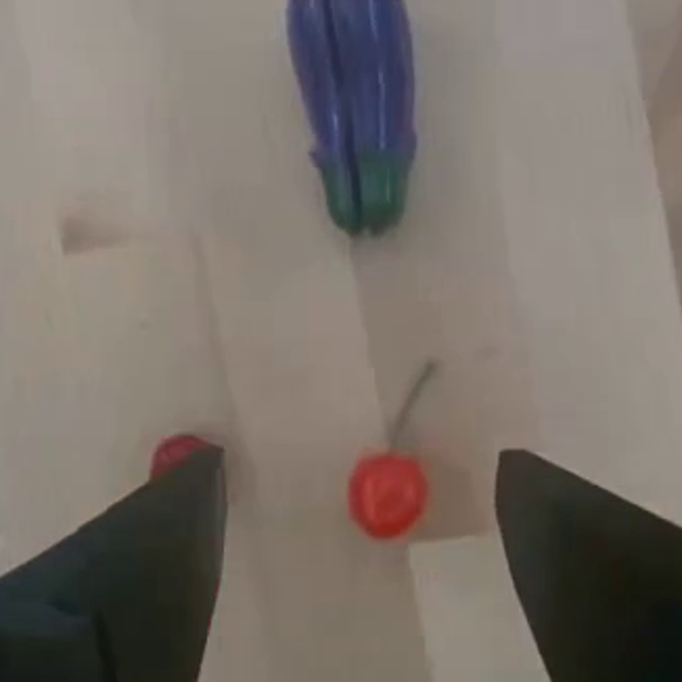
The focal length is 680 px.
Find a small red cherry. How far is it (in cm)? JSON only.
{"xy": [385, 496], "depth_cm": 19.5}
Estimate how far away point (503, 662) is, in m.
0.211
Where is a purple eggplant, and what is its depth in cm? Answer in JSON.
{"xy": [352, 103], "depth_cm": 18.0}
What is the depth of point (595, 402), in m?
0.202
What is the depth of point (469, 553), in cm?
21.1
